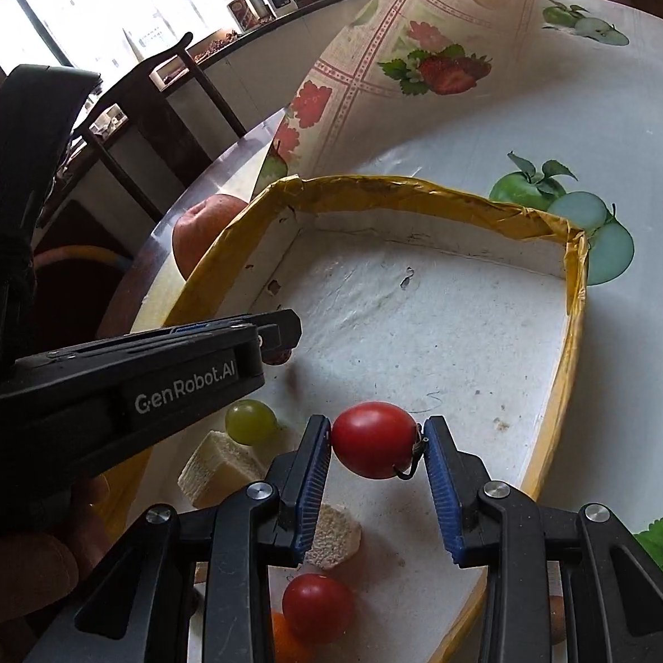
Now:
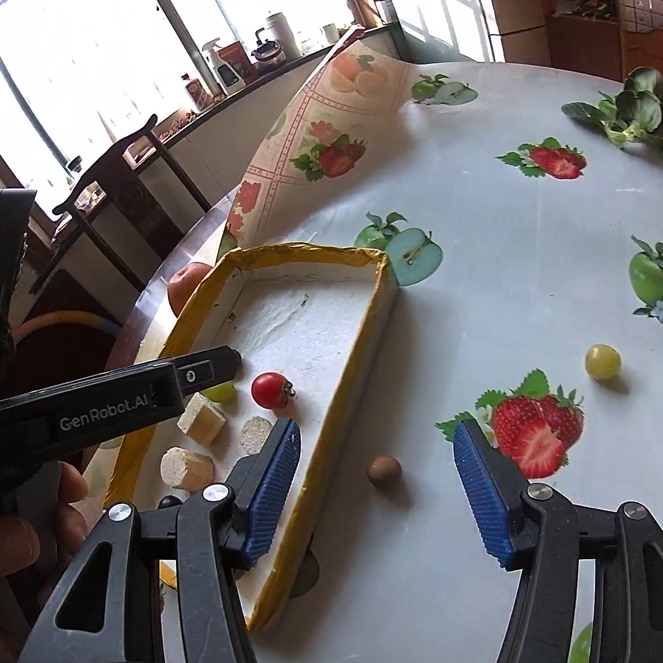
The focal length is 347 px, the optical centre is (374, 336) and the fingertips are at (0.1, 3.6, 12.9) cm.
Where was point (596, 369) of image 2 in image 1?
out of view
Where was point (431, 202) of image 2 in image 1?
[608, 159]
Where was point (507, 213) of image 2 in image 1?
out of view
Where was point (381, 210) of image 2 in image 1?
[530, 152]
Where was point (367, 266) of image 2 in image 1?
[533, 242]
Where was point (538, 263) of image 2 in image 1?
out of view
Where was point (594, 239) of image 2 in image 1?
out of view
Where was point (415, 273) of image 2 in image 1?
[596, 266]
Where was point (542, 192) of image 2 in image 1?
out of view
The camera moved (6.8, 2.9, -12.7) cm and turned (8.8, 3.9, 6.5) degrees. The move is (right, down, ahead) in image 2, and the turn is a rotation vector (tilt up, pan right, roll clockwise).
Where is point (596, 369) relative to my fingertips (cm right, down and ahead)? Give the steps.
In image 1: out of view, so can't triangulate
Depth ≈ 18.9 cm
Right of the camera ≈ 14.3 cm
Down from the camera ≈ 2.1 cm
Offset = (right, down, depth) − fingertips = (14.3, 2.1, 18.9) − (0.1, 3.6, 12.9) = (14.2, -1.5, 6.0) cm
Between the fingers? no
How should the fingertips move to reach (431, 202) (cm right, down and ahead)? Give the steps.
In image 1: (608, 159)
Lens distortion: too large to triangulate
Depth ≈ 31.2 cm
Right of the camera ≈ 5.4 cm
Down from the camera ≈ -12.8 cm
Offset = (right, down, depth) − fingertips = (5.4, -12.8, 31.2) − (0.1, 3.6, 12.9) = (5.3, -16.4, 18.3) cm
Between the fingers? no
